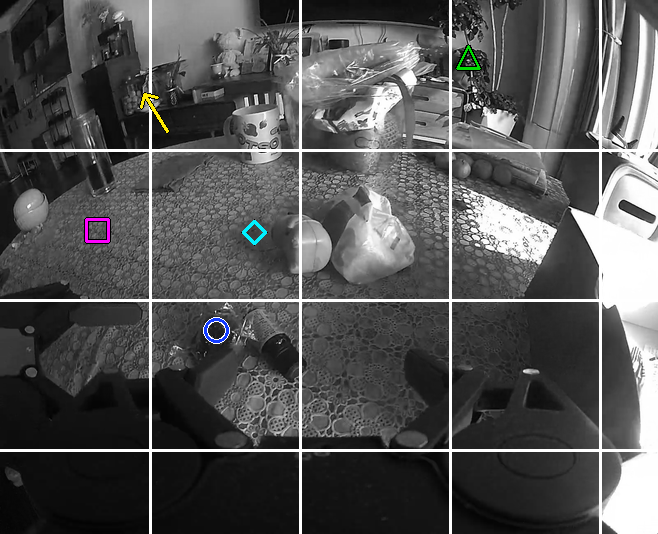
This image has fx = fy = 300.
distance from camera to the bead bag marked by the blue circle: 0.221m.
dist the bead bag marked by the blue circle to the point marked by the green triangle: 1.855m.
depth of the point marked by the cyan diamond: 0.360m.
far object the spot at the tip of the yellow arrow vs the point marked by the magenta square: The spot at the tip of the yellow arrow.
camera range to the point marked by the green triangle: 1.224m.
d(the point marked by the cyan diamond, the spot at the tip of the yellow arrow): 2.457m.
